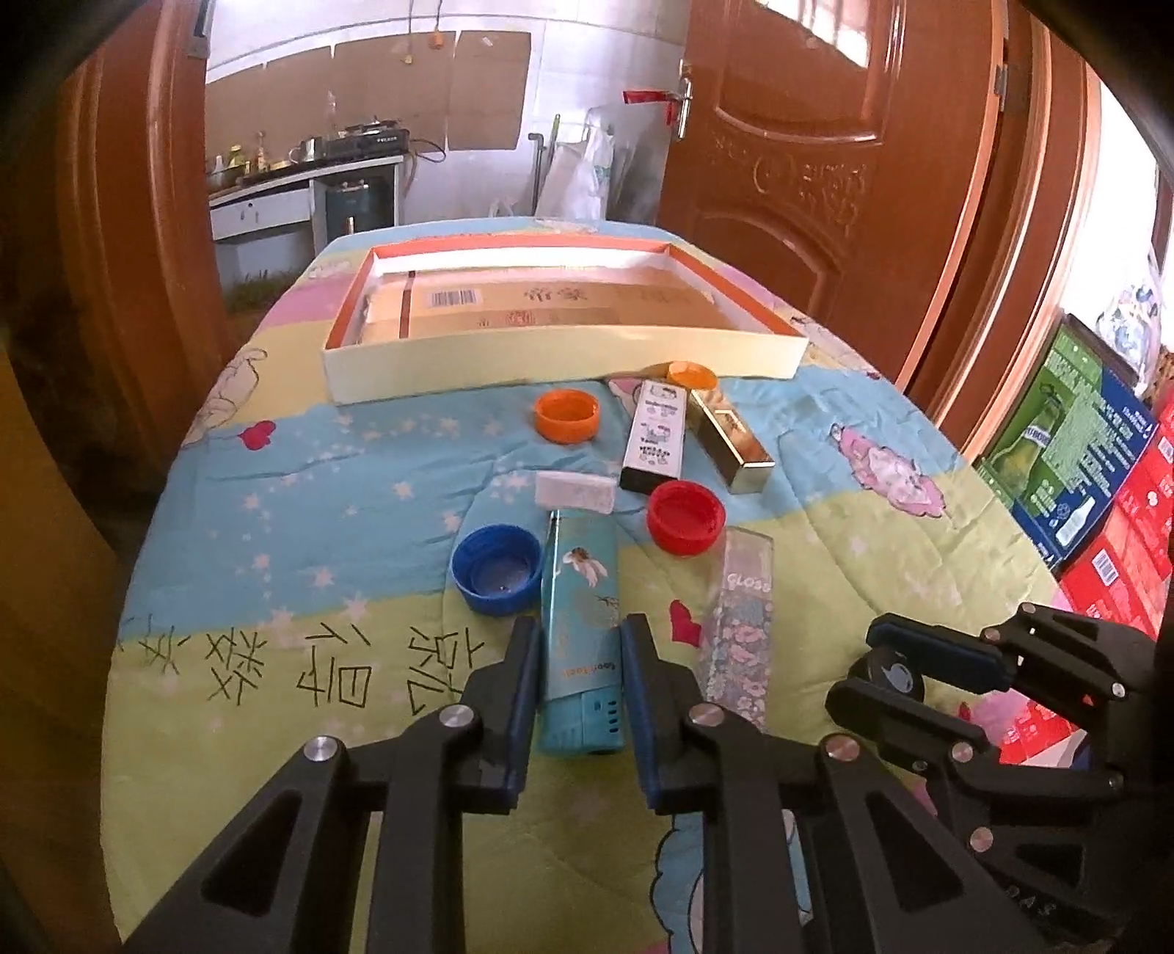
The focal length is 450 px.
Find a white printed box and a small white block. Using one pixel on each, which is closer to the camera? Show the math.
White printed box: at (655, 437), depth ≈ 20.0 cm
Small white block: at (577, 492), depth ≈ 17.1 cm
Compare the depths: 17.1 < 20.0
Answer: small white block
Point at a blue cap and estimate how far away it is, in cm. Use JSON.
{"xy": [497, 569], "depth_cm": 15.1}
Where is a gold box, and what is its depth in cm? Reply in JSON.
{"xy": [731, 439], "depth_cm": 19.6}
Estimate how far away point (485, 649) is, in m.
0.133
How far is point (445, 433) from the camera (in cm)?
20.1
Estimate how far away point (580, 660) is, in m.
0.113
